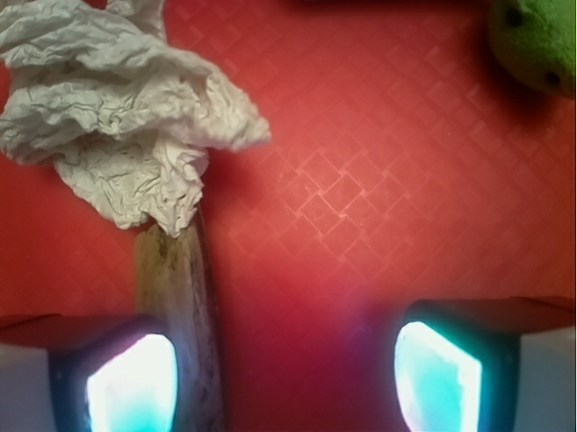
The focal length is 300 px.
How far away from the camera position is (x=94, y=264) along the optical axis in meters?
0.08

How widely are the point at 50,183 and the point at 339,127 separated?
0.275 ft

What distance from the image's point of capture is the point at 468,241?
0.252 ft

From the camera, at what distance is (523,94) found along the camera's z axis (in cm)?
7.9

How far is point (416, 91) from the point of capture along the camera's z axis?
3.15 inches

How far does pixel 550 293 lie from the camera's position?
0.07 metres

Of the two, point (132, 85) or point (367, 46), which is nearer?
point (132, 85)

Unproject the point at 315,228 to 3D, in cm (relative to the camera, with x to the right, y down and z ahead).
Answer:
(1.1, 0.2, 7.9)

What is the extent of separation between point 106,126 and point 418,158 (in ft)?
0.25

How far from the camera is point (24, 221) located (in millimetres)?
82

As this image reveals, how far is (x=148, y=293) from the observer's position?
0.07 m

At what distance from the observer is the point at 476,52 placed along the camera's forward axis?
0.262 feet

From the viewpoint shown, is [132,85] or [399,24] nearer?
[132,85]

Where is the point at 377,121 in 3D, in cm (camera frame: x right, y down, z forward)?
(2.8, -2.7, 8.0)

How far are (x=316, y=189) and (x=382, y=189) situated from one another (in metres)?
0.02

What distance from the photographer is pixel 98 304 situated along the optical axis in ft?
0.26

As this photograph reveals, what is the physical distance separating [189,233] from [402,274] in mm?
55

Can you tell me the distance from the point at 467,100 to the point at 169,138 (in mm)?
80

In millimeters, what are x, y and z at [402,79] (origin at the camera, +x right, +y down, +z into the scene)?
(36, -39, 80)

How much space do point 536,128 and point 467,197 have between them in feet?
0.10
